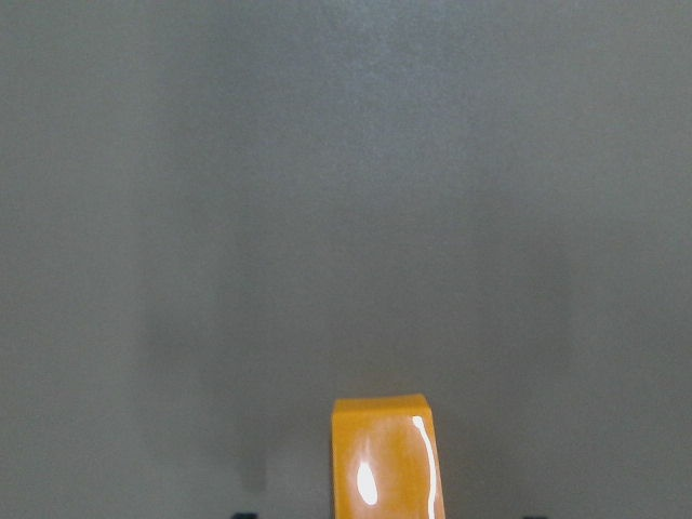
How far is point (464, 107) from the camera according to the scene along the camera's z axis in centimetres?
17.8

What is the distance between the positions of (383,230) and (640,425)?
4.36 inches

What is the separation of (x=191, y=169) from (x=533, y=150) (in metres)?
0.122

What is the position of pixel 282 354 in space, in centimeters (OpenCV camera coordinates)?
(-2.3, 3.4, 17.6)

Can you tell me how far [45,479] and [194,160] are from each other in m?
0.125

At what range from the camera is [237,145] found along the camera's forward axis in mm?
180

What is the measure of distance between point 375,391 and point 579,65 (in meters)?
0.136

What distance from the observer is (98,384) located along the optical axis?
177 mm

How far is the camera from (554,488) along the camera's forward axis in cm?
17.1

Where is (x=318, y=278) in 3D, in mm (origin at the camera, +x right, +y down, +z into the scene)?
(-10, 7, 177)

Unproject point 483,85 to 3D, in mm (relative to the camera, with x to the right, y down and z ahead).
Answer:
(49, -61, 178)

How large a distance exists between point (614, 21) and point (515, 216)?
79mm

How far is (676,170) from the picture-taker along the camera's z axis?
175 mm

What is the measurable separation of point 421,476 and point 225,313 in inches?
3.33

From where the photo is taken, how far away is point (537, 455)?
0.172 metres

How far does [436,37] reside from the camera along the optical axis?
0.180 metres

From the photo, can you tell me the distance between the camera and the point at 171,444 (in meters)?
0.175

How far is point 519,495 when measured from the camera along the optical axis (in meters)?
0.171
